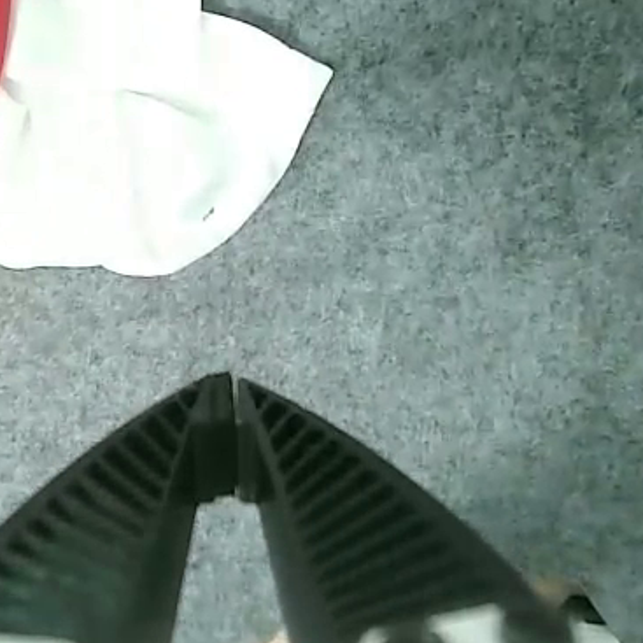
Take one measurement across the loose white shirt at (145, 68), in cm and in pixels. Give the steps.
Physical span ≈ 7.7 cm
Edges: (13, 22), (307, 126)
Apparent span = √((307 - 13)² + (126 - 22)²) = 312 px
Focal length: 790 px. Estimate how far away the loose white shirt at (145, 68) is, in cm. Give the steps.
Distance from the camera = focal length · physical span / apparent span = 790 · 7.7 / 312 = 19.5 cm
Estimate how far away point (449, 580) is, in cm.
8.1
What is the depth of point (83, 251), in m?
0.21
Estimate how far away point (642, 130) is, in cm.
21.3
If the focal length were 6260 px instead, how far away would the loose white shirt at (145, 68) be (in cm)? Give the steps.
Distance from the camera = focal length · physical span / apparent span = 6260 · 7.7 / 312 = 154.5 cm
